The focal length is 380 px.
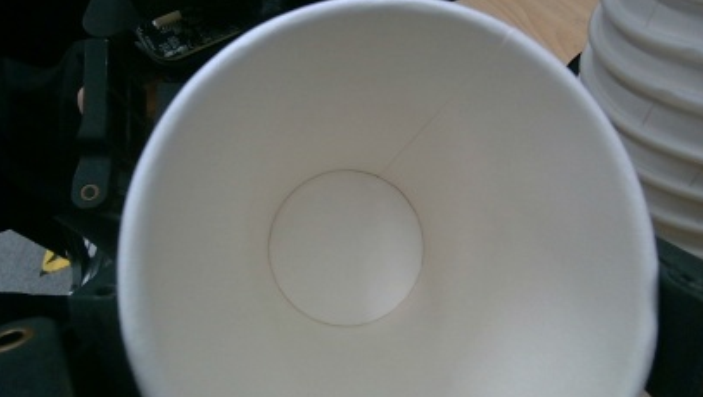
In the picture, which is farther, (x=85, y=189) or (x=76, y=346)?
(x=85, y=189)

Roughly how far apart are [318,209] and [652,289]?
81 millimetres

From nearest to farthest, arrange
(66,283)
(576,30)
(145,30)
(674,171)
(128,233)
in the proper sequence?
(128,233), (674,171), (145,30), (576,30), (66,283)

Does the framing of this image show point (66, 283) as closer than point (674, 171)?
No

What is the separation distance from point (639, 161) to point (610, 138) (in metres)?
0.059

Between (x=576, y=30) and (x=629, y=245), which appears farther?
(x=576, y=30)

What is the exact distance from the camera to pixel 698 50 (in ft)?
0.261

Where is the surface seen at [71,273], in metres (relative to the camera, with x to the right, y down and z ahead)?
(-0.804, 0.216, 1.078)

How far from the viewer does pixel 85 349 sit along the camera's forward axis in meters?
0.053

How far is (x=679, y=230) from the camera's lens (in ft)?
0.367

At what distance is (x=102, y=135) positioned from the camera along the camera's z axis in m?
0.104

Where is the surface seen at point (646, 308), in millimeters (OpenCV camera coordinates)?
(49, 18, 62)

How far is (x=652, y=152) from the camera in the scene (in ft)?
0.335

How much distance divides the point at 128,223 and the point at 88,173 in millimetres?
70

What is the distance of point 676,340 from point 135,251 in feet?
0.278

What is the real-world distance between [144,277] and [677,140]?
0.404ft

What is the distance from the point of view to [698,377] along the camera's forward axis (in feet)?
0.192

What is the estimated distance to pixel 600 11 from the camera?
11.1 centimetres

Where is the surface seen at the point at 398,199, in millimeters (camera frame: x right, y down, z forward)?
(15, 0, 118)

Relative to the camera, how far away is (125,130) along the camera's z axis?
112 mm

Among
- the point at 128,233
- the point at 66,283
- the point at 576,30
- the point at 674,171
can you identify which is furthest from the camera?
the point at 66,283

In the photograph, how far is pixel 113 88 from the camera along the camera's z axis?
110 mm
